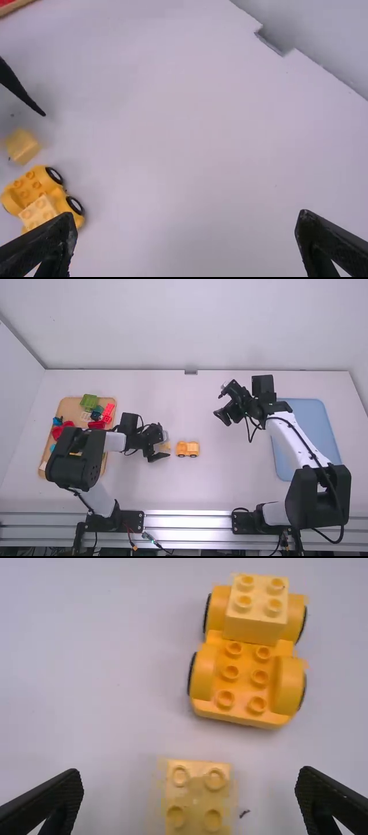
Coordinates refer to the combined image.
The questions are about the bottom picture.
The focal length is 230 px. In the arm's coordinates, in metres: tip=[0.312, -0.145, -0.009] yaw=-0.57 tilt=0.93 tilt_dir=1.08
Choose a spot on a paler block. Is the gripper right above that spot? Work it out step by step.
Paler block: pixel (255, 612)
Spot straight below the gripper: (192, 782)
Gap right in the picture ≈ 0.038 m
Gap up in the picture ≈ 0.082 m
Picture right, in the arm's axes = (cos(yaw), sin(yaw)) = (cos(-0.57), sin(-0.57)) = (0.842, -0.540)
Picture up, in the arm's axes = (-sin(yaw), cos(yaw)) = (0.540, 0.842)
Move = gap right × picture right + gap up × picture up = 0.038 × (0.842, -0.540) + 0.082 × (0.540, 0.842) = (0.076, 0.049) m
Goal = tip + move = (0.312, -0.145) + (0.076, 0.049) = (0.388, -0.096) m
Length of the move = √(0.076² + 0.049²) = 0.090 m
Lined up (within 0.02 m)? 0.090 ≥ 0.02, so no
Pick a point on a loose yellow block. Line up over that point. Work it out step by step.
Loose yellow block: pixel (196, 795)
Spot straight below the gripper: (192, 782)
Gap right in the picture ≈ 0.002 m
Gap up in the picture ≈ -0.006 m
Picture right, in the arm's axes = (cos(yaw), sin(yaw)) = (cos(-0.57), sin(-0.57)) = (0.842, -0.540)
Picture up, in the arm's axes = (-sin(yaw), cos(yaw)) = (0.540, 0.842)
Move = gap right × picture right + gap up × picture up = 0.002 × (0.842, -0.540) + (-0.006) × (0.540, 0.842) = (-0.002, -0.006) m
Goal = tip + move = (0.312, -0.145) + (-0.002, -0.006) = (0.310, -0.151) m
Length of the move = √((-0.002)² + (-0.006)²) = 0.006 m
Lined up already (within 0.02 m)? 0.006 < 0.02, so yes
